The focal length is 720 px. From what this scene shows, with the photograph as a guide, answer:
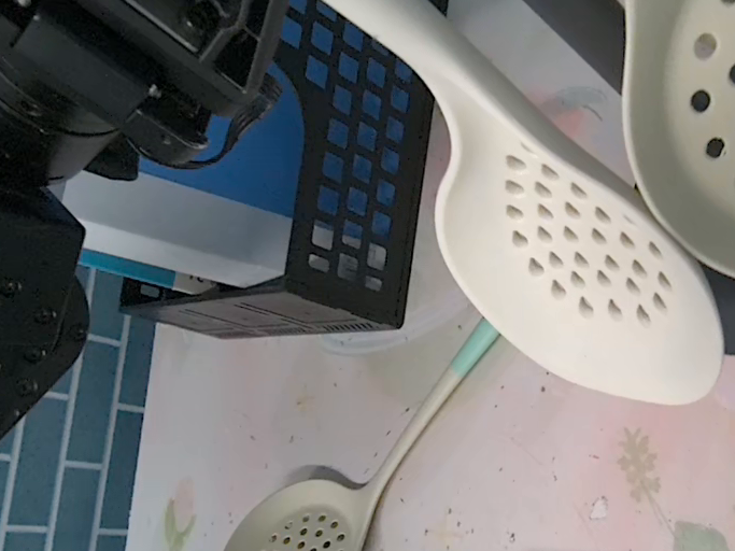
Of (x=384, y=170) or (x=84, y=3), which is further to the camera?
(x=384, y=170)

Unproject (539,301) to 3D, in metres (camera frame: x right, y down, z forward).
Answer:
(0.061, 0.009, 0.247)

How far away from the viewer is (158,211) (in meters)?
0.483

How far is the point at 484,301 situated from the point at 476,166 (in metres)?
0.051

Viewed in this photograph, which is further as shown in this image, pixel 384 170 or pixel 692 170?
pixel 384 170

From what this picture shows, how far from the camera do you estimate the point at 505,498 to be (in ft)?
1.302

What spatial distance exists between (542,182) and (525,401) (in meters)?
0.210

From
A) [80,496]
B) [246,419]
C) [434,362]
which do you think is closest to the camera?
[434,362]

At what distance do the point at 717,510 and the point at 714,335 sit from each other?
133 mm

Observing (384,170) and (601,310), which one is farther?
(384,170)

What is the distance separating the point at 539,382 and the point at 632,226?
0.685 feet

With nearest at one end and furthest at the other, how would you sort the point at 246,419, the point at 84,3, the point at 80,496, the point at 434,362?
1. the point at 84,3
2. the point at 434,362
3. the point at 246,419
4. the point at 80,496

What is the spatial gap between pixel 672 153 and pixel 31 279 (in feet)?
0.669

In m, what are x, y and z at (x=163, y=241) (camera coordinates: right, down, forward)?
(-0.115, -0.015, 0.480)

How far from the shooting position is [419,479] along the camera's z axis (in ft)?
1.501

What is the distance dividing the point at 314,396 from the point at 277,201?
5.84 inches

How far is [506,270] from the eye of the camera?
0.811 ft

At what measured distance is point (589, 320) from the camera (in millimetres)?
237

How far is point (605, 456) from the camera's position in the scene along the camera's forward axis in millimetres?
350

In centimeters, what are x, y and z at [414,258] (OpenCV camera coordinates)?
(3.7, -0.9, 51.7)

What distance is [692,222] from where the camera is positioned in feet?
0.608

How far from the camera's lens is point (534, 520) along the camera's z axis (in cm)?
37.6

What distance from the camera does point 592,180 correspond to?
0.208 m
